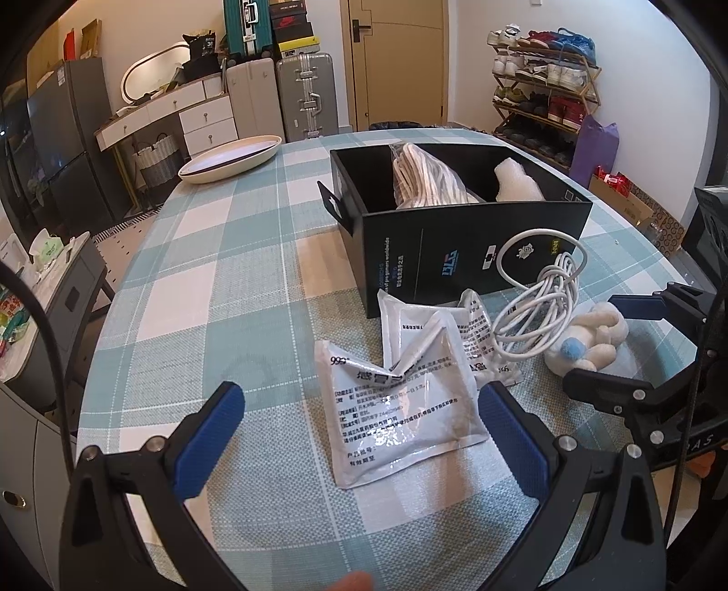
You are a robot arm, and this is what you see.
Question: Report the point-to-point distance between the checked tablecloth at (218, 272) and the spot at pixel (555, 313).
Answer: Roughly 25.0cm in a straight line.

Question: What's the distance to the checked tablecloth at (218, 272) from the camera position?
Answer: Close to 21.7cm.

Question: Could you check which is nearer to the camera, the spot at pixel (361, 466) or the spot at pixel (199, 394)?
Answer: the spot at pixel (361, 466)

